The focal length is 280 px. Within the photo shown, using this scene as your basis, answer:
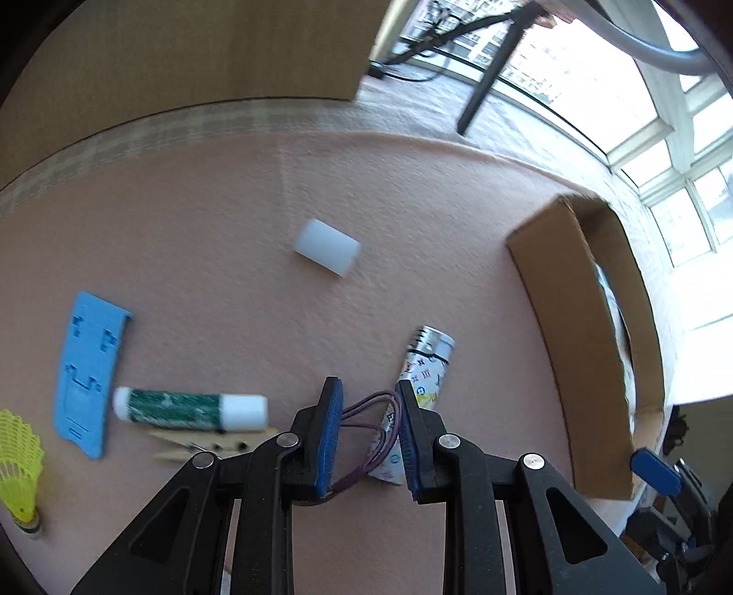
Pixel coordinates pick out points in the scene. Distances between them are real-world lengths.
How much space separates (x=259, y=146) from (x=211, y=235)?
0.072 m

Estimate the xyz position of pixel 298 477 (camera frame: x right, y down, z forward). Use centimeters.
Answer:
(-1.9, 4.5, 6.6)

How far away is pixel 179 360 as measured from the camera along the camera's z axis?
106 mm

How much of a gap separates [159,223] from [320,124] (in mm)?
134

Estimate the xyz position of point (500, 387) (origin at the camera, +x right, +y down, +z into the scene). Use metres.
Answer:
(0.085, 0.048, 0.163)

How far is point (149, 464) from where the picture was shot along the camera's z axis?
0.086m

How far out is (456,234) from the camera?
0.603ft

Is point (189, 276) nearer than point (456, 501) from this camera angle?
No

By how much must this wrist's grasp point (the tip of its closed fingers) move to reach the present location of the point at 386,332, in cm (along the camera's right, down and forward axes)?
(1.0, -2.4, 1.5)

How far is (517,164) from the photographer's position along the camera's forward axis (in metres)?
0.258

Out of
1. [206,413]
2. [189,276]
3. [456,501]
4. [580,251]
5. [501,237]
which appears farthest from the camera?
[501,237]

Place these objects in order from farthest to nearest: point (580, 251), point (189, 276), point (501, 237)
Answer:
point (501, 237) → point (580, 251) → point (189, 276)

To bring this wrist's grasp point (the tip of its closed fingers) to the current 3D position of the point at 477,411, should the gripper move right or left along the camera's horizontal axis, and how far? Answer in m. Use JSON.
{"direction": "right", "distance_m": 0.065}

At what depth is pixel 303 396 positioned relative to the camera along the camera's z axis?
0.123m

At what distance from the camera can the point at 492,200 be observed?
8.37 inches

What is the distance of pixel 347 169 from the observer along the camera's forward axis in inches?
6.57

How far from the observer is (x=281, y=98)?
0.171 m

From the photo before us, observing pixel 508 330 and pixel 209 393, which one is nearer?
pixel 209 393

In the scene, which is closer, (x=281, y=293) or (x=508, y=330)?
(x=281, y=293)

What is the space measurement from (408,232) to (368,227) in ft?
0.088

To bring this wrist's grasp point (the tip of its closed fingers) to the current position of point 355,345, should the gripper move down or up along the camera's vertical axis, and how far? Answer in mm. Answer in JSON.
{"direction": "up", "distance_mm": 19}

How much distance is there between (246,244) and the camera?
5.19 inches

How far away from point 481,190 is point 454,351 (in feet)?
0.477

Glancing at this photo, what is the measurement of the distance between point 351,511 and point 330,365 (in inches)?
2.97

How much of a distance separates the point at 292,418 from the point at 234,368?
0.113 ft

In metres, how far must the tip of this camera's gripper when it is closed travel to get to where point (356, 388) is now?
0.006

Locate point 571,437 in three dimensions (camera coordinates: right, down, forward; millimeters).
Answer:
(169, 105, 173)
